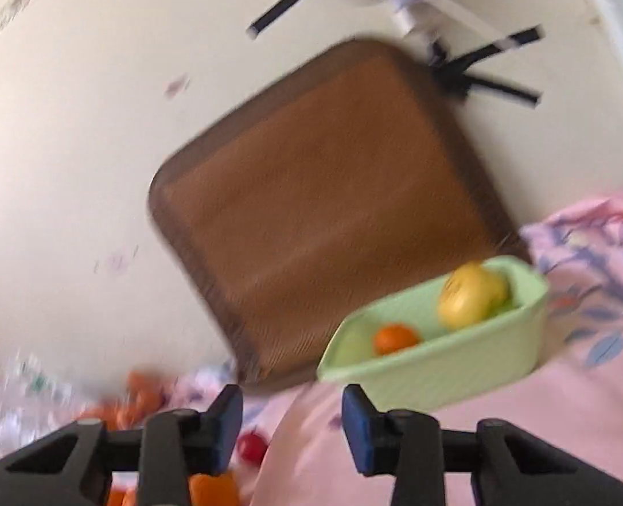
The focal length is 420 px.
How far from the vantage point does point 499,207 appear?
455mm

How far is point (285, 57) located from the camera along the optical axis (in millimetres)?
484

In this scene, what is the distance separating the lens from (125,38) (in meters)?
0.504

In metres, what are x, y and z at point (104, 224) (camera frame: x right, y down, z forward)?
(-0.294, -0.046, 0.560)

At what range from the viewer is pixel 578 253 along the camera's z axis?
1.254ft

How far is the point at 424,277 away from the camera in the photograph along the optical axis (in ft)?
1.579

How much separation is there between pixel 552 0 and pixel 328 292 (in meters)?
0.487

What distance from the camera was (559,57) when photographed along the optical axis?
43.2 centimetres

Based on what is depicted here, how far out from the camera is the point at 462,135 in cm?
45.1

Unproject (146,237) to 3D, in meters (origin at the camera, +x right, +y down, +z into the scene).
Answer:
(-0.224, -0.024, 0.554)

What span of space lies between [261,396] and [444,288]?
0.762 ft

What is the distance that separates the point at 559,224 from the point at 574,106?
154mm

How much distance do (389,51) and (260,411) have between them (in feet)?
1.370

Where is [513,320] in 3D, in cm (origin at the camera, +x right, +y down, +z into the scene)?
(12.5, 3.9, 24.1)

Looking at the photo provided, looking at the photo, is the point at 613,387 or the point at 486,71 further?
the point at 486,71

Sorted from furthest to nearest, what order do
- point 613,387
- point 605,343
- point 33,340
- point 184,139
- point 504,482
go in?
point 33,340 > point 184,139 > point 605,343 > point 613,387 > point 504,482

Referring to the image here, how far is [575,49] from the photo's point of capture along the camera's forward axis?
0.425m

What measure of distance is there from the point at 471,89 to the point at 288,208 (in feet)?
0.867

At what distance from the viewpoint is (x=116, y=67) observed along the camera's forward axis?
1.686 feet

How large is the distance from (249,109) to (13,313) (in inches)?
21.45

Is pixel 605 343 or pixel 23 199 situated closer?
pixel 605 343

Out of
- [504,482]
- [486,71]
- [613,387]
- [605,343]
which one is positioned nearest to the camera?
[504,482]

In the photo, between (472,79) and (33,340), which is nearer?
(472,79)
